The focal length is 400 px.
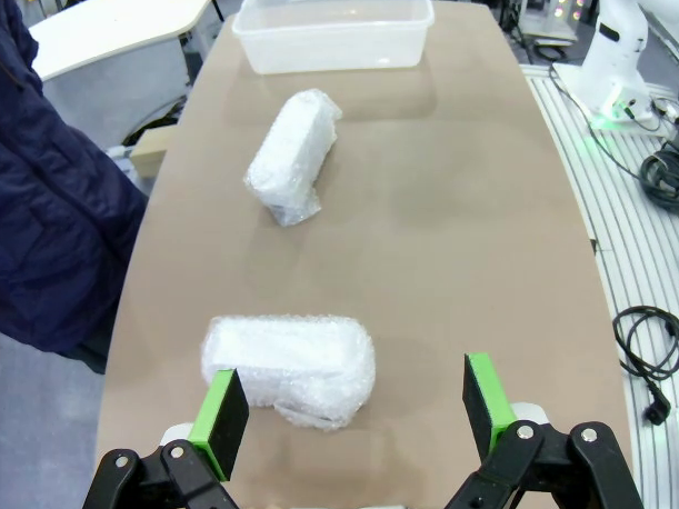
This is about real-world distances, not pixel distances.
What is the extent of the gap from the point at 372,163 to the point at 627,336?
0.47 m

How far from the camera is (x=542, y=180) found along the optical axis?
505 mm

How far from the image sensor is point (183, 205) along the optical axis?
0.53 m

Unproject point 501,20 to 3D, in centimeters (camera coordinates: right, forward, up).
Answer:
(102.9, 214.8, 150.6)

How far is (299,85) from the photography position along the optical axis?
63.6 centimetres

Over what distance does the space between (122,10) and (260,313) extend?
1146 millimetres

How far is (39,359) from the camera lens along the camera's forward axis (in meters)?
1.40

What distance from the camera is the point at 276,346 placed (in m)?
0.34

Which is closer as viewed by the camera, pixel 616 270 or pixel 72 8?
pixel 616 270

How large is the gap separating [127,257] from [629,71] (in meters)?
1.06

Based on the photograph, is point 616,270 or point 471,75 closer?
point 616,270

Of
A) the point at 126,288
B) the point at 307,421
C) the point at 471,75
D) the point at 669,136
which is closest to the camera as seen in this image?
the point at 307,421

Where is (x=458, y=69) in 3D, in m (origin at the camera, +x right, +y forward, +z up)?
(0.206, 0.636, 0.324)

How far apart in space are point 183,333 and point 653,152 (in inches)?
37.10

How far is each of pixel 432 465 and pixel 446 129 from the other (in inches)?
17.60

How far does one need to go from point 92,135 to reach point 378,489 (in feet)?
8.08

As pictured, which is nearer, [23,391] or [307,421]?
[307,421]

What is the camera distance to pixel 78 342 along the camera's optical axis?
56.5cm

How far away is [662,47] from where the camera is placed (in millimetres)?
2179

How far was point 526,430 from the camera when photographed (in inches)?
3.54

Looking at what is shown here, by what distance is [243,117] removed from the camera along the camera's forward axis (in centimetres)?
60.7

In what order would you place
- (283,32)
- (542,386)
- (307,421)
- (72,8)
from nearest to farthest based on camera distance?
1. (307,421)
2. (542,386)
3. (283,32)
4. (72,8)

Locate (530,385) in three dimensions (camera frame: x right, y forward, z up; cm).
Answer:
(19.9, 37.4, -13.6)
